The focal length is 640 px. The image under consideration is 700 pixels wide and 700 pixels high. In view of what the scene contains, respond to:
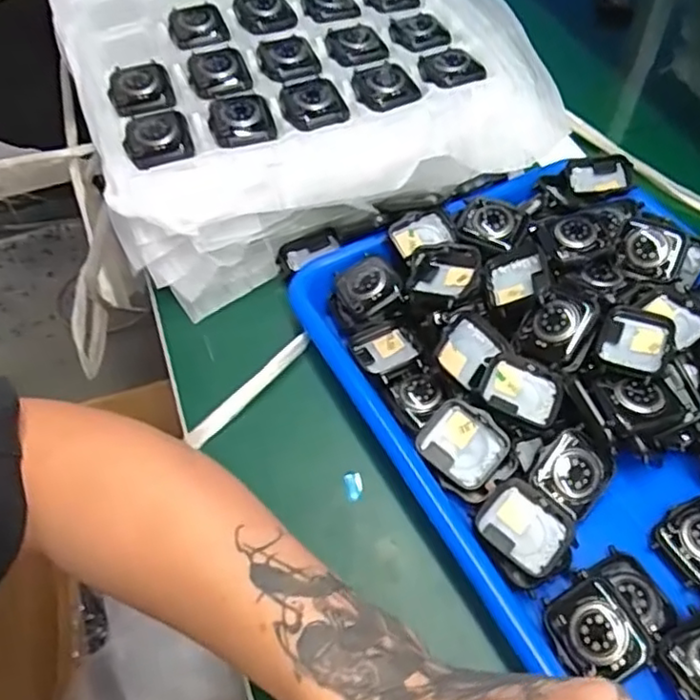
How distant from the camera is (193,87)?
44.3 cm

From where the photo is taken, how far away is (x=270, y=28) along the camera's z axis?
0.47 m

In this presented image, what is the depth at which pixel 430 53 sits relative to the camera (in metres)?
0.45

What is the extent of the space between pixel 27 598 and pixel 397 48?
0.83 meters

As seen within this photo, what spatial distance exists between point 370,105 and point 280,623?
32.1 centimetres

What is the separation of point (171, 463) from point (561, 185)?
31.0cm

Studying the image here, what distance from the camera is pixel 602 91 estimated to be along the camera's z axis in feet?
3.15

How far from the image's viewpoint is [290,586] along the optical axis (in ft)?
0.81

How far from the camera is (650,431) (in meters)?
0.31

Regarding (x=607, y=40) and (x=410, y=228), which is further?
(x=607, y=40)

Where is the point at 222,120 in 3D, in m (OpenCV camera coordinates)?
(-0.076, -0.142, 0.415)

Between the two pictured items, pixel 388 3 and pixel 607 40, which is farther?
pixel 607 40

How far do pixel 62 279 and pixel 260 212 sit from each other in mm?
1213

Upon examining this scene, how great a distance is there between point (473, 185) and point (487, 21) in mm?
137

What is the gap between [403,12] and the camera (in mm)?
479

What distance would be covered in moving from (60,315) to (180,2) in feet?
3.66

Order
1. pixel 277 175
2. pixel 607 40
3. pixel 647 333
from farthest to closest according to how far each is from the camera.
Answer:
pixel 607 40 > pixel 277 175 > pixel 647 333

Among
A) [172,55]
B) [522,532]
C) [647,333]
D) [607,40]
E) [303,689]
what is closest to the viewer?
[303,689]

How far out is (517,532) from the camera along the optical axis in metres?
0.30

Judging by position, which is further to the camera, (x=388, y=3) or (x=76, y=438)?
(x=388, y=3)

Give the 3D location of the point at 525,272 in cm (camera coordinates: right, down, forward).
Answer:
(10.6, -4.6, 37.3)

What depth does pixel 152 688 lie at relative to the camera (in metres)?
0.88

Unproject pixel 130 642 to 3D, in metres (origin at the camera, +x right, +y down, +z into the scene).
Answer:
(-0.285, 0.388, 0.883)
